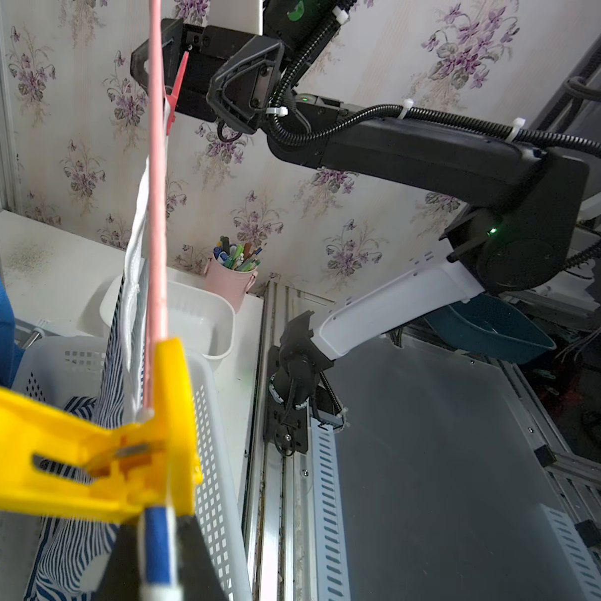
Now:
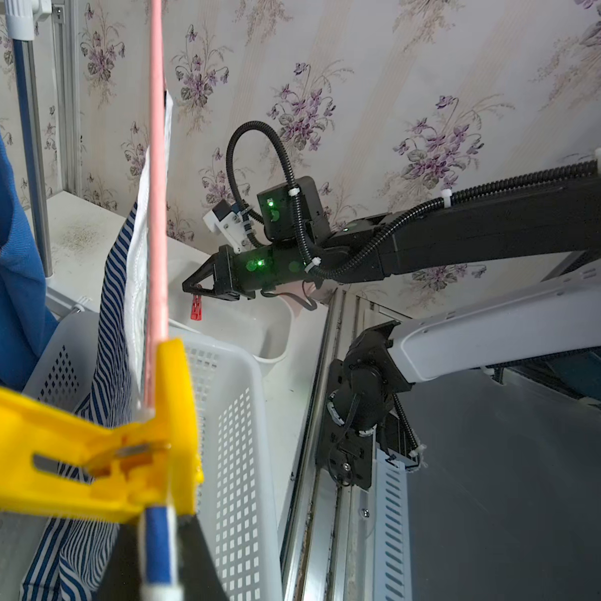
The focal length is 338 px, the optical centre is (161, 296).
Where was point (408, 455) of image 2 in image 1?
[335, 417]
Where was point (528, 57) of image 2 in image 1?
[394, 87]
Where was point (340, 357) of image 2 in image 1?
[276, 343]
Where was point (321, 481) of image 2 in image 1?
[269, 453]
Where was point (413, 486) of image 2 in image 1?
[340, 444]
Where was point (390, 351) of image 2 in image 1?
[312, 339]
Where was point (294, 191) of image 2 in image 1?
moved
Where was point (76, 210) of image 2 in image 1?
[20, 230]
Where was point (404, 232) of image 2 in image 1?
moved
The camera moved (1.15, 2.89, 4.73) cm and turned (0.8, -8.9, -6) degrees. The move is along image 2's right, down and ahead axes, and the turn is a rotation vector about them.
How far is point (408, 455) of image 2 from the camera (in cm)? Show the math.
Match in image 1: (335, 417)
Lens distortion: small, but non-square pixels can throw off triangulation
Estimated depth ~ 48.5 cm
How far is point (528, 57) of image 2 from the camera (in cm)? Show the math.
Match in image 1: (394, 87)
Lens distortion: small, but non-square pixels can throw off triangulation
Estimated depth ~ 47.0 cm
